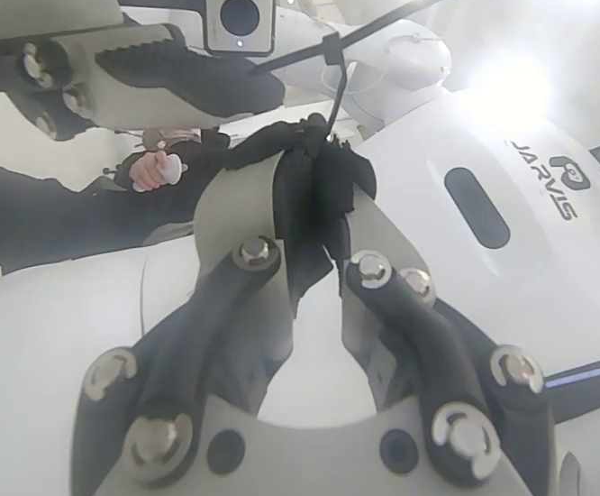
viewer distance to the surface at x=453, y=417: 0.068 meters
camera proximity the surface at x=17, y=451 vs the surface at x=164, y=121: the surface at x=164, y=121
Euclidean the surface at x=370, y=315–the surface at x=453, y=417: 0.025 meters
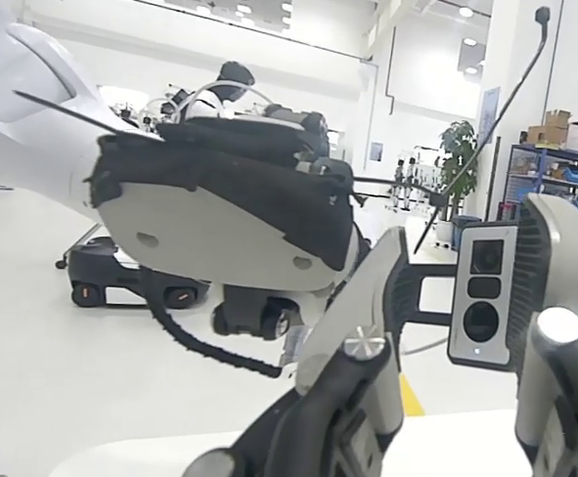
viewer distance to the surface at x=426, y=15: 6.321 meters
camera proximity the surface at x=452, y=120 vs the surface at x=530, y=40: the surface at x=530, y=40
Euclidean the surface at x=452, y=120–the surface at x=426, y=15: 1.675 meters
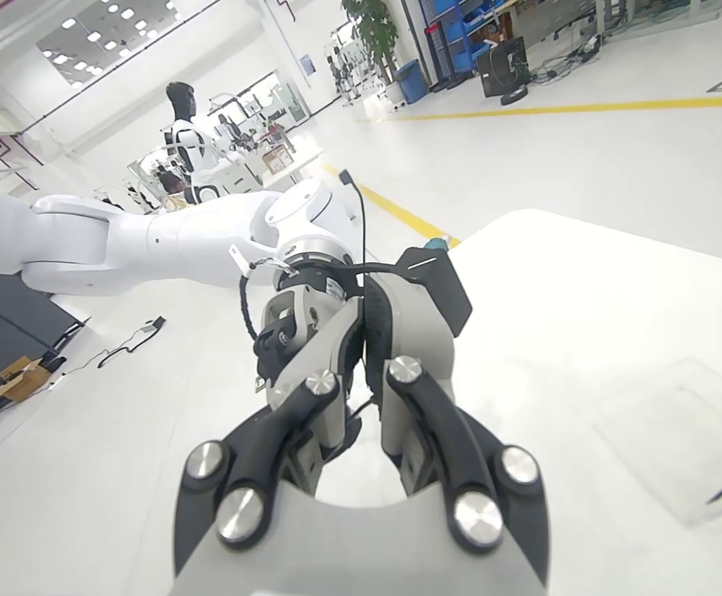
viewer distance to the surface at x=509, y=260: 0.518 meters
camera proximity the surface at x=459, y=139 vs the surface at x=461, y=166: the surface at x=461, y=166
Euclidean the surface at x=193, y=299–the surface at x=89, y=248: 3.173 meters
